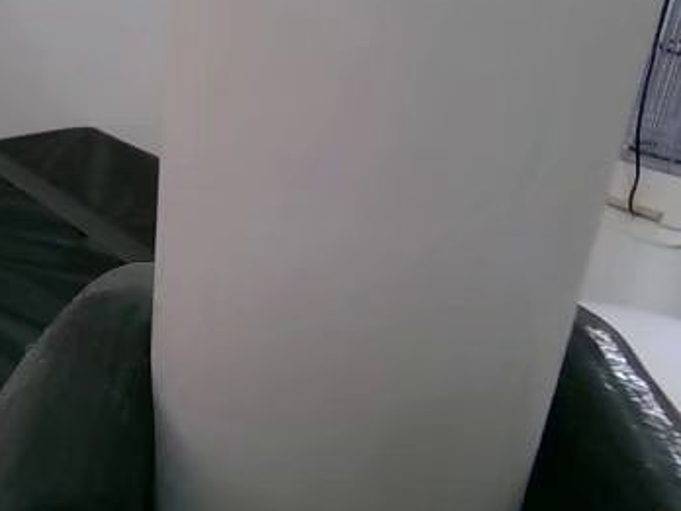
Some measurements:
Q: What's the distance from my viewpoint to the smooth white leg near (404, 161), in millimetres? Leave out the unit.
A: 54
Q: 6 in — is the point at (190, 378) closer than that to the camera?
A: yep
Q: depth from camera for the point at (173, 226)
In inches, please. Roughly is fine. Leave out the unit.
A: 2
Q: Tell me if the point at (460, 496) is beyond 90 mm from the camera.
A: nope
